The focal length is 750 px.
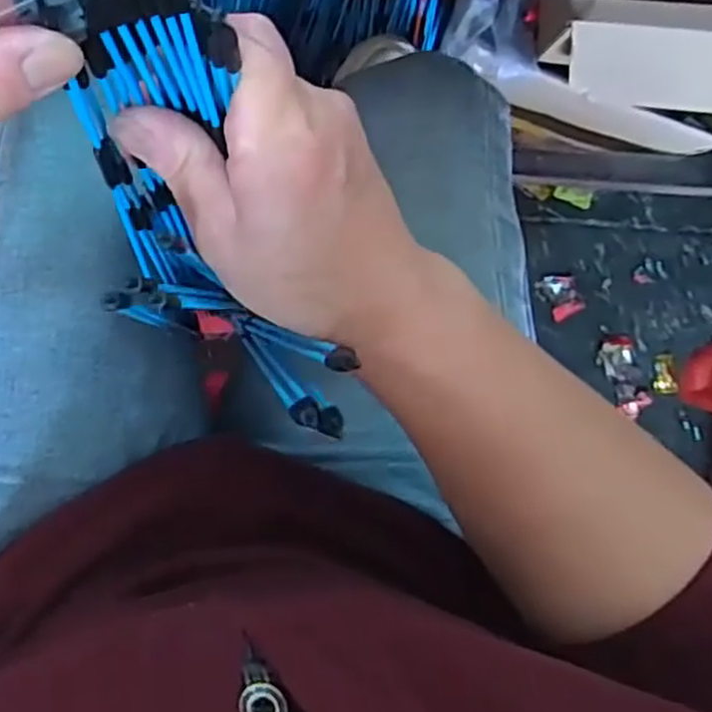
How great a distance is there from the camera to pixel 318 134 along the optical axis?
20.4cm

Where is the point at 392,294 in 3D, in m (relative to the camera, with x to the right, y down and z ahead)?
(0.009, -0.021, 0.240)

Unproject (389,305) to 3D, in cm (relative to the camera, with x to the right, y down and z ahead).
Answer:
(0.8, -1.7, 23.8)

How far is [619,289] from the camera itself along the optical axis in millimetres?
1151

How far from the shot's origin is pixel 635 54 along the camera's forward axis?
854mm

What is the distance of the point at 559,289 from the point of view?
43.73 inches

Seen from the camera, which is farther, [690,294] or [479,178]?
[690,294]

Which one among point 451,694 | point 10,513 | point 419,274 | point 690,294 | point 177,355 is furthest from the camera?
point 690,294

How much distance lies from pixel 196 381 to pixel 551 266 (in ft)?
2.691

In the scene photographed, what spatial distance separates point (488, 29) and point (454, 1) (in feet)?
0.246

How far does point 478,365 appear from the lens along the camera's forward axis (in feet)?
0.845

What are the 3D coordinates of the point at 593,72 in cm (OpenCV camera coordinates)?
(25.4, -32.2, 87.5)

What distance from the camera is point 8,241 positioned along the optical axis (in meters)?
0.339

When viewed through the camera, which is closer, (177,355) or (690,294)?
(177,355)

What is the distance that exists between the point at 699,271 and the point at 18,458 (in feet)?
3.468

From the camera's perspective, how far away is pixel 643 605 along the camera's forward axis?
11.16 inches

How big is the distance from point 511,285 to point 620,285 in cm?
78.0

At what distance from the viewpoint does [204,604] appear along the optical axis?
9.46 inches

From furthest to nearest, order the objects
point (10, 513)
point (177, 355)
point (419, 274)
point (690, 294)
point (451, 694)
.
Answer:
point (690, 294)
point (177, 355)
point (10, 513)
point (419, 274)
point (451, 694)

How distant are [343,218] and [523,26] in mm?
725

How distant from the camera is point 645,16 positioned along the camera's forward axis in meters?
0.737

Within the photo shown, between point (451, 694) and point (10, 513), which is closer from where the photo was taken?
point (451, 694)

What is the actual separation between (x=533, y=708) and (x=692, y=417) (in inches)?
41.01
